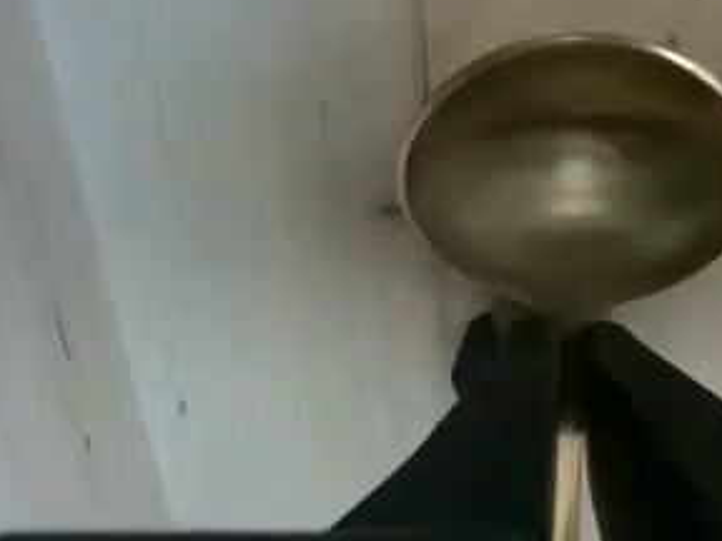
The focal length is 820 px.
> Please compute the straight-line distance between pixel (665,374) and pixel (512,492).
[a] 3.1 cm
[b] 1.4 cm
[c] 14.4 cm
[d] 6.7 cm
a
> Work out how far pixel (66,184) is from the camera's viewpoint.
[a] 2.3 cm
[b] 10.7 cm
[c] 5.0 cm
b
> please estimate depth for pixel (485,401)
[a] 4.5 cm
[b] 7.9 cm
b
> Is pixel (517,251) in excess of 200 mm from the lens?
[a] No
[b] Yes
a
